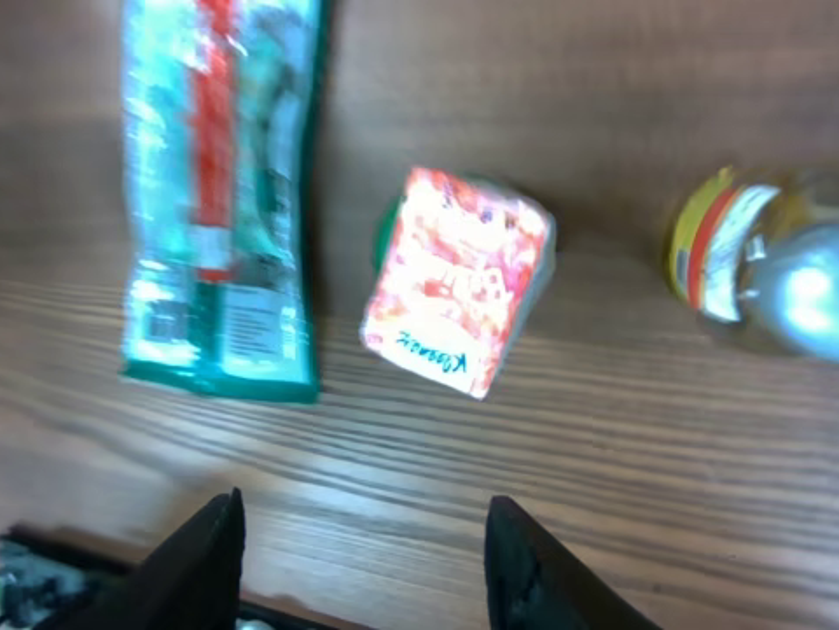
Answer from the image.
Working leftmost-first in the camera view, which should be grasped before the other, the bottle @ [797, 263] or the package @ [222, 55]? The package
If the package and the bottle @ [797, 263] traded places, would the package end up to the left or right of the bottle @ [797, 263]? Right
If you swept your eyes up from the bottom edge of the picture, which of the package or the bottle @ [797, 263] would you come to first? The bottle
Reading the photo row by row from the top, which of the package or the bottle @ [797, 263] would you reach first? The package
